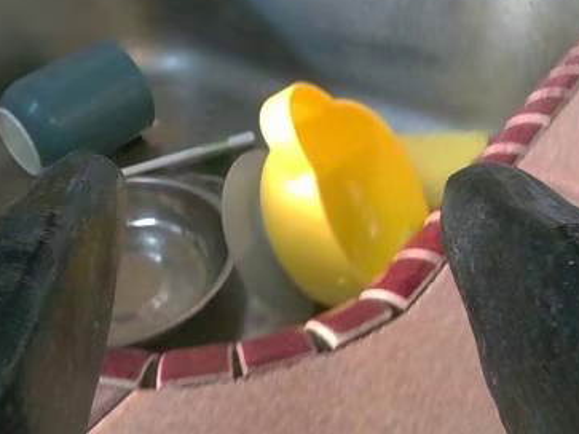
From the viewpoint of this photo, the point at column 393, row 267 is 18cm away.
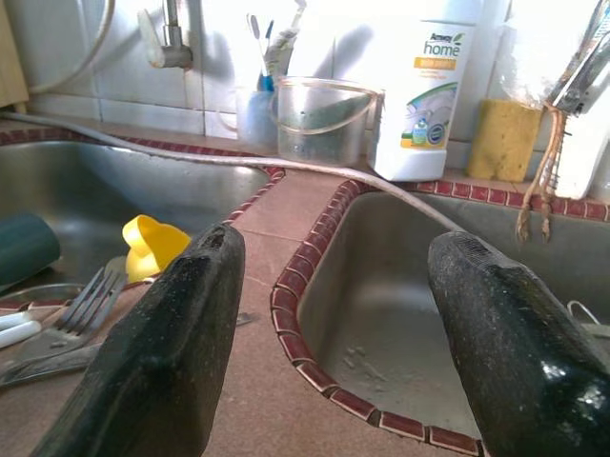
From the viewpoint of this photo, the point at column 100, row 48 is 57cm away.
